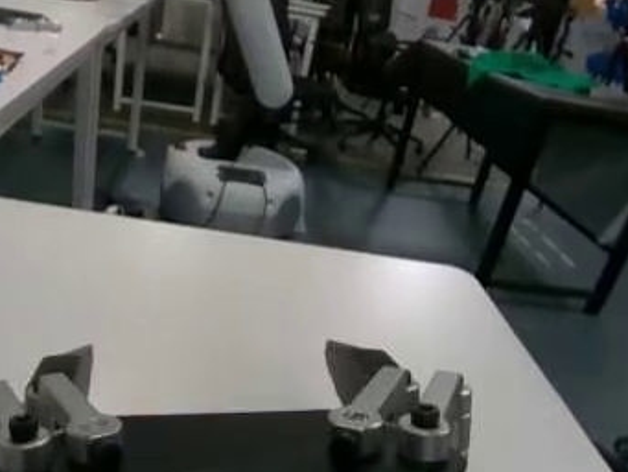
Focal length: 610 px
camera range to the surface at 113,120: 3.47 metres
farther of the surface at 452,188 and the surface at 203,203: The surface at 452,188
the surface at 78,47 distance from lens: 1.31 metres
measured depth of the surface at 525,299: 2.49 metres
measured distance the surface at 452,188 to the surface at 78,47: 2.60 metres
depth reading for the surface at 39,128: 2.98 metres
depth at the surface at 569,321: 2.40 metres
